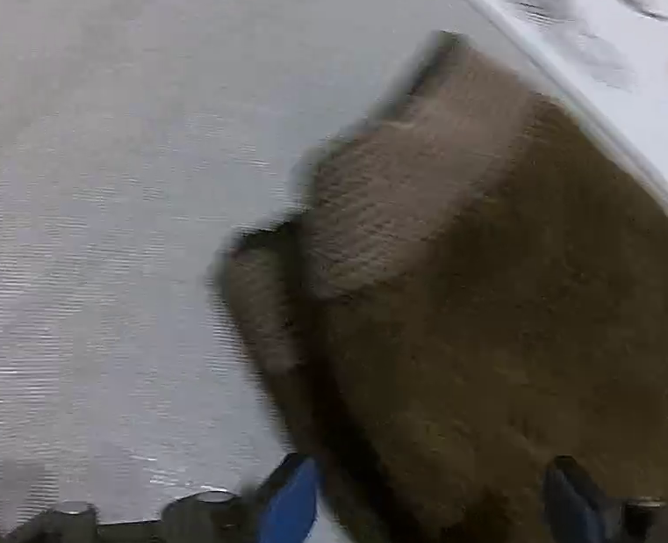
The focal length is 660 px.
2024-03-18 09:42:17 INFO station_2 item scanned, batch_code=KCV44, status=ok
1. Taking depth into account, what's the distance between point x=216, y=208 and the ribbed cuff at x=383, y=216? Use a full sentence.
Between point x=216, y=208 and the ribbed cuff at x=383, y=216, the distance is 2.9 inches.
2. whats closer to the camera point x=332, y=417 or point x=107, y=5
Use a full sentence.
Between point x=332, y=417 and point x=107, y=5, the lens is nearest to point x=332, y=417.
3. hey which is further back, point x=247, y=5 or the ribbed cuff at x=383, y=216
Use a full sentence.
When point x=247, y=5 and the ribbed cuff at x=383, y=216 are compared by camera distance, the farther is point x=247, y=5.
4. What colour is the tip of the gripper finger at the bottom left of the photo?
The tip of that finger is blue.
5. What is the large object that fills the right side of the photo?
A brown fabric item with a paler band
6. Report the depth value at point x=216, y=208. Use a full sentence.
In this image, the depth of point x=216, y=208 is roughly 9.5 inches.
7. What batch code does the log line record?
The batch code is KCV44.
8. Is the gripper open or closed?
The gripper is open, with its fingers well apart.
